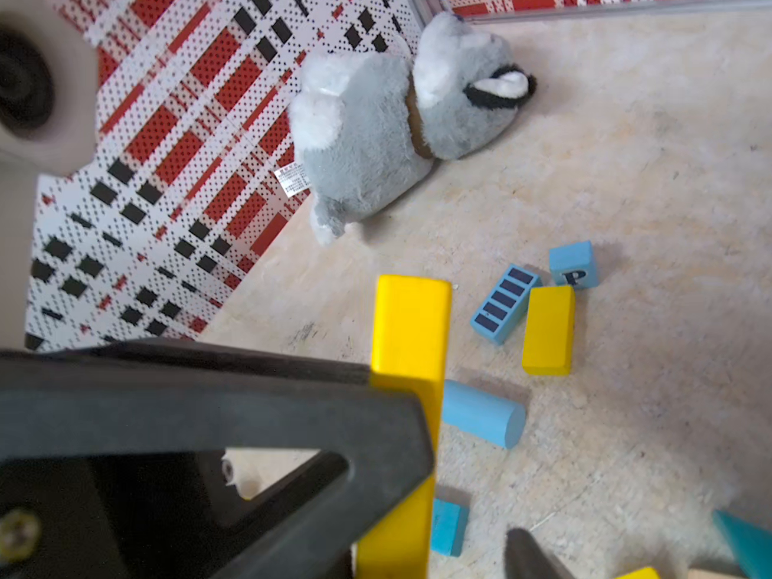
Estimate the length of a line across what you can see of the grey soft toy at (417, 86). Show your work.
Physical span ≈ 20.9 cm
Edges: (299, 161), (497, 36)
Apparent span = √((497 - 299)² + (161 - 36)²) = 234 px
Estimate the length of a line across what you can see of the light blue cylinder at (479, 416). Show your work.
Physical span ≈ 2.7 cm
Edges: (474, 434), (488, 393)
Apparent span = √((488 - 474)² + (434 - 393)²) = 43 px
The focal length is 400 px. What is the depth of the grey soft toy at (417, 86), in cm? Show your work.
Distance = focal length × physical span / apparent span = 400 × 20.9 / 234 = 35.7 cm
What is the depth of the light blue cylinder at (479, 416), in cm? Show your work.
Distance = focal length × physical span / apparent span = 400 × 2.7 / 43 = 25.1 cm
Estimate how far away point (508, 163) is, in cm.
39.0
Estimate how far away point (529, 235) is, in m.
0.34
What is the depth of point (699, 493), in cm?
21.2
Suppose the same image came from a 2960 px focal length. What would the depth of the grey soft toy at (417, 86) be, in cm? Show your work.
Distance = focal length × physical span / apparent span = 2960 × 20.9 / 234 = 264.4 cm
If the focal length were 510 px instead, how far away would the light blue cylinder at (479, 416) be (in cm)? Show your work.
Distance = focal length × physical span / apparent span = 510 × 2.7 / 43 = 32.0 cm
